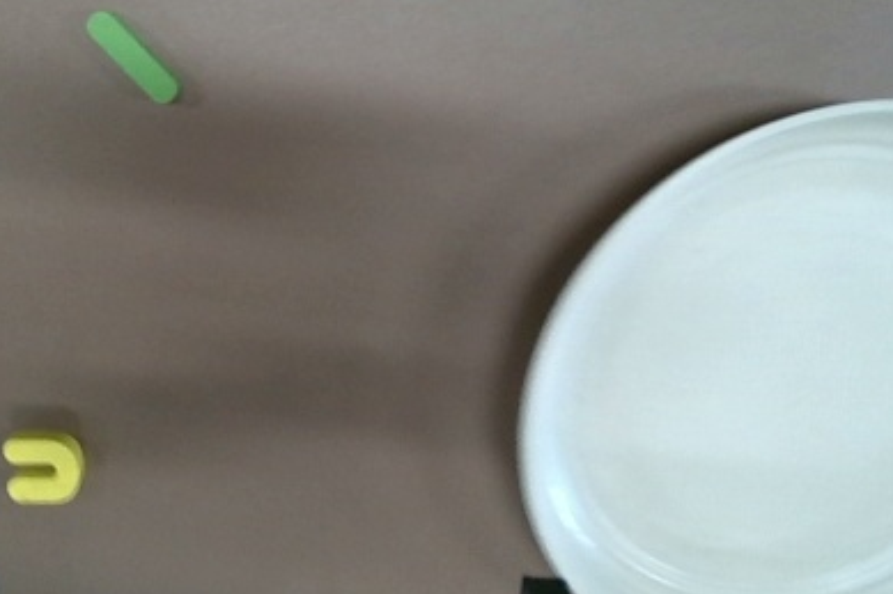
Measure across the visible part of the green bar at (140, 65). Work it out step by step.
Physical span ≈ 3.2 cm
Edges: (91, 16), (172, 97)
Span in the image = sqrt((172 - 91)^2 + (97 - 16)^2) = 115 px
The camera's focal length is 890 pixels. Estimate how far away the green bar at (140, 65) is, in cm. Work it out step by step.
Depth = focal length * physical span / span in the image = 890 * 3.2 / 115 = 24.8 cm
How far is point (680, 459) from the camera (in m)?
0.302
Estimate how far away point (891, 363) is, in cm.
29.4
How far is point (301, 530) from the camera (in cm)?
31.2
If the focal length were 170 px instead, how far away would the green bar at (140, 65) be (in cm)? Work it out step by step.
Depth = focal length * physical span / span in the image = 170 * 3.2 / 115 = 4.7 cm
